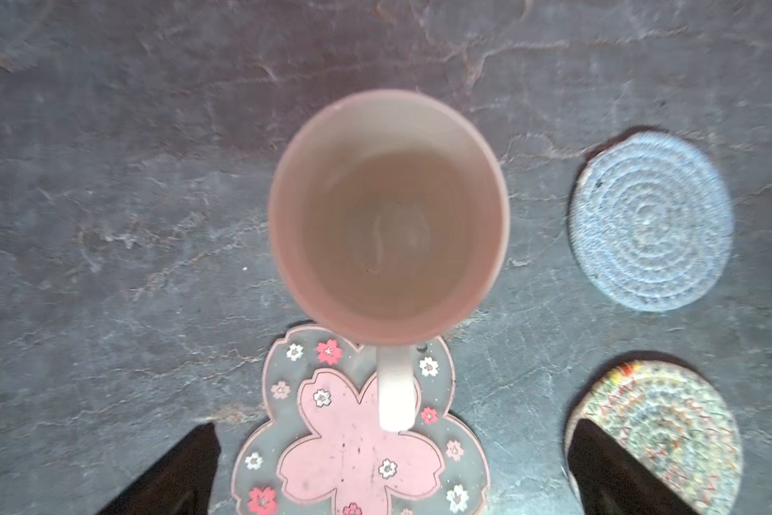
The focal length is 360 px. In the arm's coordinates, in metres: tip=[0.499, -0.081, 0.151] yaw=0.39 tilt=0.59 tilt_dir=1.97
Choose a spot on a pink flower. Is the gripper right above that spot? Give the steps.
Pink flower: at (328, 349)
Where the gripper would land: (391, 401)
Gap right in the image: about -0.039 m
Gap up in the image: about 0.002 m
Image right, in the arm's axes = (cos(yaw), sin(yaw)) = (cos(0.39), sin(0.39)) = (0.925, 0.380)
Image up, in the arm's axes = (-sin(yaw), cos(yaw)) = (-0.380, 0.925)
Move = gap right * image right + gap up * image up = -0.039 * (0.925, 0.380) + 0.002 * (-0.380, 0.925) = (-0.037, -0.013) m
New position = tip + move = (0.499, -0.081) + (-0.037, -0.013) = (0.462, -0.094) m
Length of the move = sqrt((-0.037)^2 + (-0.013)^2) = 0.039 m
Lined up (within 0.02 m)? 0.039 >= 0.02, so no
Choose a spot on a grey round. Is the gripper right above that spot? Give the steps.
Grey round: at (651, 220)
Where the gripper would land: (391, 401)
Gap right in the image: about 0.168 m
Gap up in the image: about 0.077 m
Image right, in the arm's axes = (cos(yaw), sin(yaw)) = (cos(0.39), sin(0.39)) = (0.925, 0.380)
Image up, in the arm's axes = (-sin(yaw), cos(yaw)) = (-0.380, 0.925)
Move = gap right * image right + gap up * image up = 0.168 * (0.925, 0.380) + 0.077 * (-0.380, 0.925) = (0.126, 0.135) m
New position = tip + move = (0.499, -0.081) + (0.126, 0.135) = (0.625, 0.054) m
Length of the move = sqrt(0.126^2 + 0.135^2) = 0.185 m
Lined up (within 0.02 m)? 0.185 >= 0.02, so no
